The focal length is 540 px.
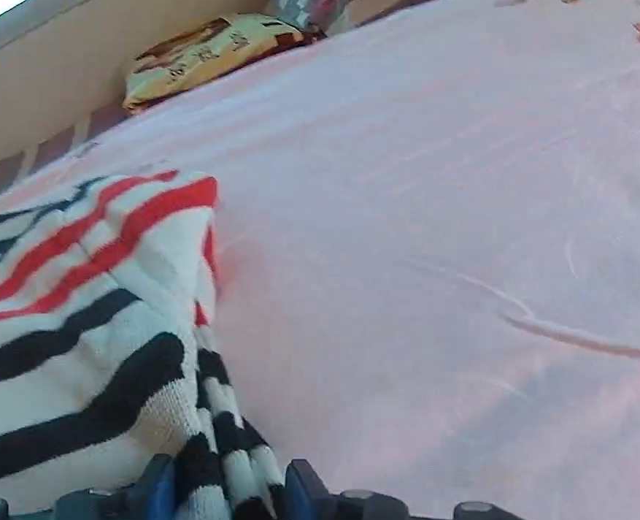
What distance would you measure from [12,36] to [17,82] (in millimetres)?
170

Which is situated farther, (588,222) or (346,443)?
(588,222)

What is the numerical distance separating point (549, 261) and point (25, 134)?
1.912 meters

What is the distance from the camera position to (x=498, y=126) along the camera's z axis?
12.22 inches

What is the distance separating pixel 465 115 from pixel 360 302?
169mm

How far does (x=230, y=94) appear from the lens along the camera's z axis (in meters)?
0.479

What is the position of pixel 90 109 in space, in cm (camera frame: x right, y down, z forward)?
(-77.0, -54.5, 173.1)

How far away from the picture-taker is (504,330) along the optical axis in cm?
19.7

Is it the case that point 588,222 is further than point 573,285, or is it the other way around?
point 588,222

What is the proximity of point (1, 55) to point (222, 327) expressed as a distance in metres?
1.833

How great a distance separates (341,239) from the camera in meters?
0.265

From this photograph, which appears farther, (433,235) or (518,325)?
(433,235)

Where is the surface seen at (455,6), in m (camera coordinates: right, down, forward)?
(0.145, -0.260, 0.504)

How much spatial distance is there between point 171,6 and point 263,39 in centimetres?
66.4

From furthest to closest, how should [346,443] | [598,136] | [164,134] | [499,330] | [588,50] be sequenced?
[164,134] > [588,50] > [598,136] > [499,330] > [346,443]

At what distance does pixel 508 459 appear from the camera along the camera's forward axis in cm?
15.6

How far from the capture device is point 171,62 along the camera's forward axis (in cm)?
137.6

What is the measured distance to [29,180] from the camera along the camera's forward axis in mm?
479

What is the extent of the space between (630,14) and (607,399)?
0.420 meters

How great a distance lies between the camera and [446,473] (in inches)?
6.24

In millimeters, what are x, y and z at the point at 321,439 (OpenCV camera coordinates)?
(1, 61, 180)

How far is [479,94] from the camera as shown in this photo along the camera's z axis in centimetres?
34.7

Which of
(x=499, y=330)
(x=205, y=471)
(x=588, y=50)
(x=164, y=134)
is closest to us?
(x=205, y=471)
